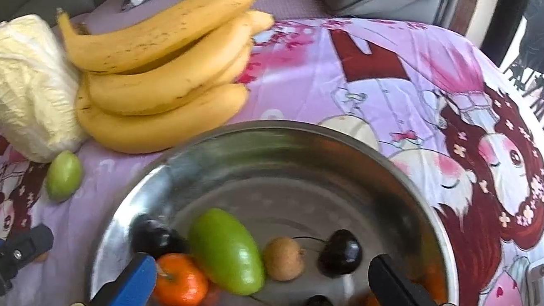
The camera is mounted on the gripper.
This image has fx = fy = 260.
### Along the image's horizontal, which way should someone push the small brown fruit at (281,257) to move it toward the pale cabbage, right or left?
left

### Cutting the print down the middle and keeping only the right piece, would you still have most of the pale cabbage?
no

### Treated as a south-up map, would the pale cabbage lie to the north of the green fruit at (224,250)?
no

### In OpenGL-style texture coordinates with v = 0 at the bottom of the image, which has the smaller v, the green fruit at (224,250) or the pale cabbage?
the green fruit

